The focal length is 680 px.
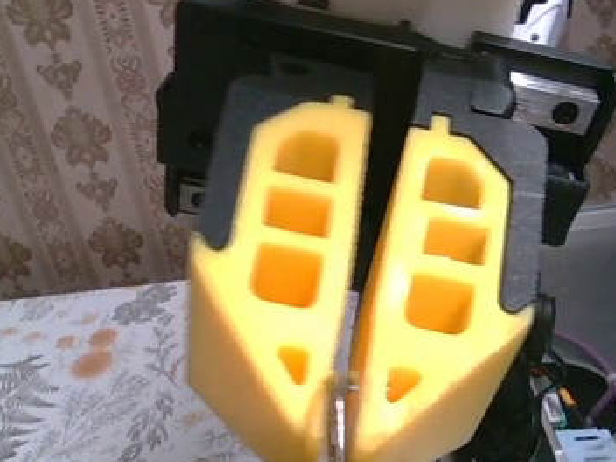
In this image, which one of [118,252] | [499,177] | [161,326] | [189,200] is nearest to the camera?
[499,177]

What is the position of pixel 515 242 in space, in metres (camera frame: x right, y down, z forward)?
(0.035, 0.002, 0.115)

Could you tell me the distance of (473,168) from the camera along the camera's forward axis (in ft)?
0.403

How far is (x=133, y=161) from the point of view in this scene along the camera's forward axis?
2.531 ft

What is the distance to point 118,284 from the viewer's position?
2.801ft

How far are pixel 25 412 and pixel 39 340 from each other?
4.34 inches

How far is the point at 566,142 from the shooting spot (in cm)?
15.7

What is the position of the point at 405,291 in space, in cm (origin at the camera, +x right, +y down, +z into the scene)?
(1.6, 1.0, 10.9)

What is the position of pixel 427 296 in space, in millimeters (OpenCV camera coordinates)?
(20, 11, 113)

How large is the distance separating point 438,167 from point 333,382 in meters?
0.045

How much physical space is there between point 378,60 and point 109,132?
2.171ft

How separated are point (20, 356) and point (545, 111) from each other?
0.653 meters

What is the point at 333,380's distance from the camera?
10.3 cm

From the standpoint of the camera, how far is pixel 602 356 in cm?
57.0

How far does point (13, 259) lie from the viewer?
0.838 m

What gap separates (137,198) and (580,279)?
0.491m

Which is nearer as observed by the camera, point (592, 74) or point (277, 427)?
point (277, 427)

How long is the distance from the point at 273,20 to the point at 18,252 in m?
0.779

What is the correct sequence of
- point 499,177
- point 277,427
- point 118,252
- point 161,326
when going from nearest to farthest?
1. point 277,427
2. point 499,177
3. point 161,326
4. point 118,252

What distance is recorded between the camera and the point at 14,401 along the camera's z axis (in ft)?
2.052

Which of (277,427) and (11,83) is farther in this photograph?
(11,83)

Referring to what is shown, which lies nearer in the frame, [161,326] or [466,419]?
[466,419]

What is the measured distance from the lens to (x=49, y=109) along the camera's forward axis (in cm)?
74.3
